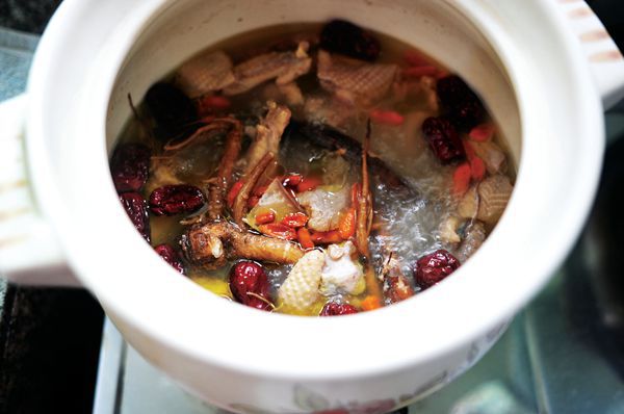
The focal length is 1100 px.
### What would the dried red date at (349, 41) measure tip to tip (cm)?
2.7 cm

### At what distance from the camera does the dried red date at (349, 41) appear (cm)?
48.1 cm

